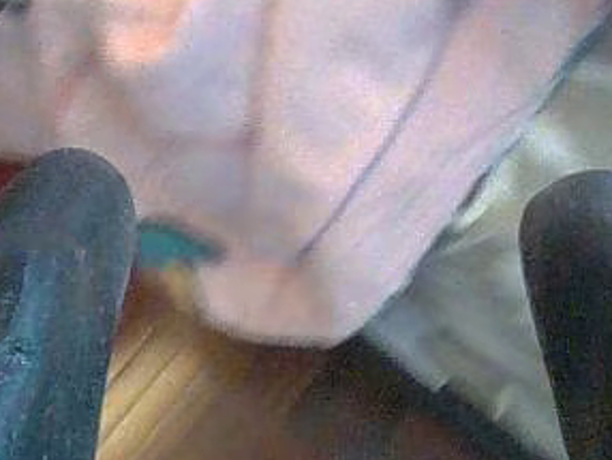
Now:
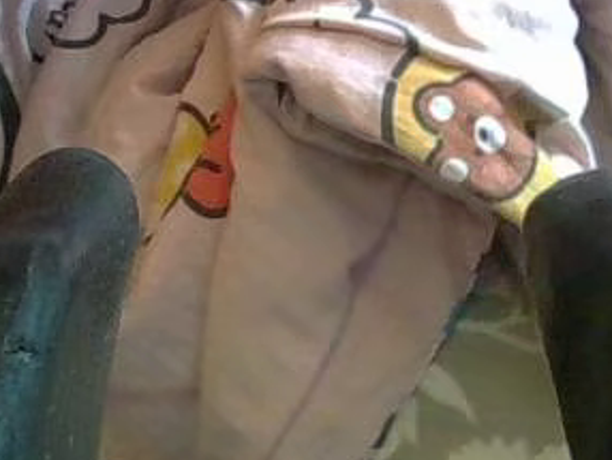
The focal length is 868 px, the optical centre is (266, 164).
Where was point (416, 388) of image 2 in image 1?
[516, 141]
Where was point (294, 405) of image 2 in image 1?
[368, 158]
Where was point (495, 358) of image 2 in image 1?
out of view
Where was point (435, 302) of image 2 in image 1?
[551, 39]
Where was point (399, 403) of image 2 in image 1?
[493, 159]
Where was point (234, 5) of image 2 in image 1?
out of view
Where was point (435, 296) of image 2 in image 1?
[550, 33]
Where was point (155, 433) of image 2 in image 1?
[204, 184]
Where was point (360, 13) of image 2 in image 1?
out of view
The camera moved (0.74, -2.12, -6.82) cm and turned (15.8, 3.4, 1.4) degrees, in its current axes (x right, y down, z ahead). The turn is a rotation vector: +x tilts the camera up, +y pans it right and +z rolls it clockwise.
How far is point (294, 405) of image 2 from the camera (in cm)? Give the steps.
Same point in image 1: (368, 158)
Lens distortion: small
Corrected for the turn = (368, 158) rotated by (-15.8, -3.4, -1.4) degrees = (321, 401)
Shift in x = 321 - 294 = 27 px
Pixels from centre = 321 - 266 = 55 px
Depth = (focal length * move right - pixels from centre * move ahead) / shift = (868 * 0.74 - 55 * (-6.82)) / 27 = (642.32 - (-375.1)) / 27 = 1017.42 / 27 = 37.7 cm
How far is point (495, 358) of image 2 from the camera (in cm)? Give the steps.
Same point in image 1: out of view, so can't triangulate
Depth ≈ 38.4 cm
